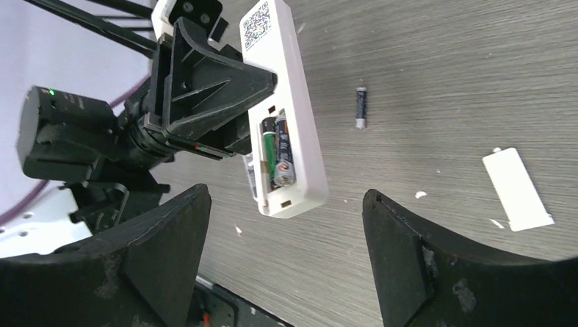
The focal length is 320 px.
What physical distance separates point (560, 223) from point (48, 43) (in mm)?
796

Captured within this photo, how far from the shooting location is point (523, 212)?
241mm

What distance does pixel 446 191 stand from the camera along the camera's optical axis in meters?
0.28

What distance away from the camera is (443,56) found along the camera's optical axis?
0.28 meters

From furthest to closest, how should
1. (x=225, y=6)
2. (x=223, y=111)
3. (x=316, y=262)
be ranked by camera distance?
(x=225, y=6)
(x=316, y=262)
(x=223, y=111)

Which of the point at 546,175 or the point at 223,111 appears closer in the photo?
the point at 223,111

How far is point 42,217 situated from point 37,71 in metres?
0.46

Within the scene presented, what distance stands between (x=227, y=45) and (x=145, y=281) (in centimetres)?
23.5

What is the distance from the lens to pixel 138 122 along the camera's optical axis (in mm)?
265

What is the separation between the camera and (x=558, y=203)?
22.8 cm

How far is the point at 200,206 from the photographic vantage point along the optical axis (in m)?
0.14

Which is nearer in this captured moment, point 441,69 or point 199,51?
point 199,51

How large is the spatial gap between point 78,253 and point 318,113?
0.33 meters

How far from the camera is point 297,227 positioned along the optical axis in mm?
400

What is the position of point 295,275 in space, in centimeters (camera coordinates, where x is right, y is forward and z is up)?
(0.8, 40.4, -14.2)

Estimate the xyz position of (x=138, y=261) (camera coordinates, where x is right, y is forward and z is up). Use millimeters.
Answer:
(-39, 82, -25)

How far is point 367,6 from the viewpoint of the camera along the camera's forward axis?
32.7 cm

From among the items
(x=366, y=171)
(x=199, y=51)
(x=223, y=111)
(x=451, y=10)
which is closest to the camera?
(x=223, y=111)

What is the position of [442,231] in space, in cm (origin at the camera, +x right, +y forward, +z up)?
(4.5, 9.3, -2.0)

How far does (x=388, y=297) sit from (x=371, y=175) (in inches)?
8.95

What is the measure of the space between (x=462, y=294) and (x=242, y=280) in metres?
0.45

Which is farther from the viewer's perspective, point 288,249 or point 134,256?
point 288,249

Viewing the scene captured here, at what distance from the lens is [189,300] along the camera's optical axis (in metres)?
0.12
